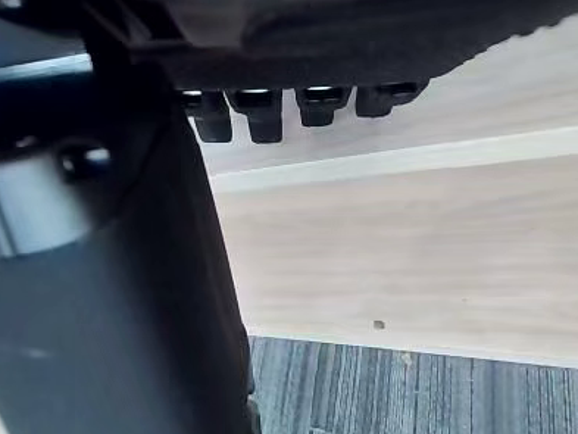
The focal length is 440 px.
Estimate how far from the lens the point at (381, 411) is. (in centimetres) approximately 57.6 centimetres
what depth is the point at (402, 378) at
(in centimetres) approximately 58.1 centimetres
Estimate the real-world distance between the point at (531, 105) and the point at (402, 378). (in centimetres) approximately 48.6 centimetres
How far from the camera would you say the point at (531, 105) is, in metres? approximately 0.169 metres
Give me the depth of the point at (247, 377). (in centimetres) approximately 10.3 centimetres
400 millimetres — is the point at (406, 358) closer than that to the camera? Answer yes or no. no
